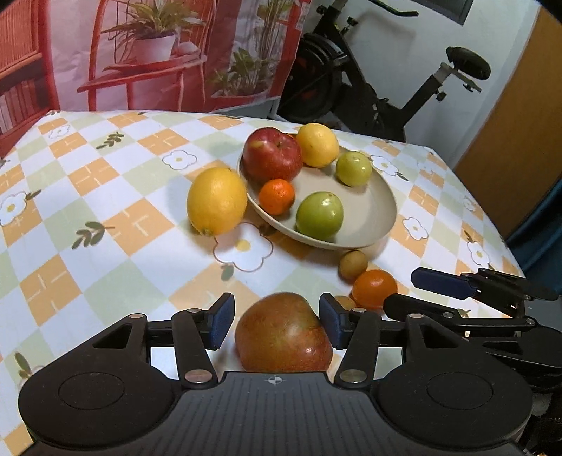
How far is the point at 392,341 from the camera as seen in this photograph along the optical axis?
93mm

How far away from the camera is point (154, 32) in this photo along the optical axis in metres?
0.523

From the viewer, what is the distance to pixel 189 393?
0.178 ft

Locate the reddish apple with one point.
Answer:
(283, 335)

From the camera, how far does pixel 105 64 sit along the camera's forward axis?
487 millimetres

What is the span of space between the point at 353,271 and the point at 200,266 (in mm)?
137

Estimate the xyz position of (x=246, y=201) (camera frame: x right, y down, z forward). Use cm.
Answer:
(-2.6, -3.1, 23.2)

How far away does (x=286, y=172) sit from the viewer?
0.865 feet

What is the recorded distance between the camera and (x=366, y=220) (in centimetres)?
30.1

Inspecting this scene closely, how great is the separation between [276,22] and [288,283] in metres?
1.092

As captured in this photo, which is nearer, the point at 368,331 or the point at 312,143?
the point at 368,331

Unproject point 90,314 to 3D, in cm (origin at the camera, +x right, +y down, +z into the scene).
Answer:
(-14.9, 6.2, 16.7)

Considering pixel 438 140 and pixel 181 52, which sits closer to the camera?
pixel 181 52

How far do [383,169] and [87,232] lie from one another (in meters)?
0.424

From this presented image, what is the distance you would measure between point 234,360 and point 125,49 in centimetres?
79.5

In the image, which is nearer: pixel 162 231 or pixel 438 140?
pixel 162 231

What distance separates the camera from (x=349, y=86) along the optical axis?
3.534 ft

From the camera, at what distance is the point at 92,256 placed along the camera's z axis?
197mm
